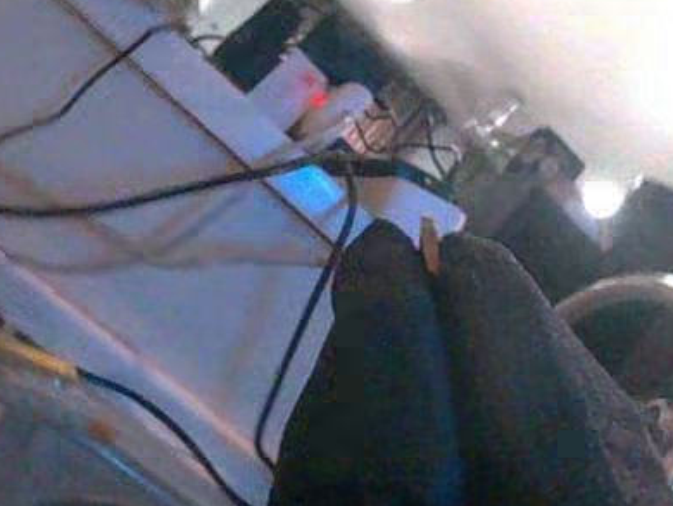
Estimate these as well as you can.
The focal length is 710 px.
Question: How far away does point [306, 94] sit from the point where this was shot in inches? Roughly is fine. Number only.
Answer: 21

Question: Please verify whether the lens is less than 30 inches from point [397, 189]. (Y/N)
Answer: Y

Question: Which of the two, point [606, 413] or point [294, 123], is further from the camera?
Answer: point [294, 123]

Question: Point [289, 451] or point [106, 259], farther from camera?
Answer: point [106, 259]

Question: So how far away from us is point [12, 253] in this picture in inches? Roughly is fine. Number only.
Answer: 20

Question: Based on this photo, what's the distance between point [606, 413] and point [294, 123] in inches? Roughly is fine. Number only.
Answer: 19

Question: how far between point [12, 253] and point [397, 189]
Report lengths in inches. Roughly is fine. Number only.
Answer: 11

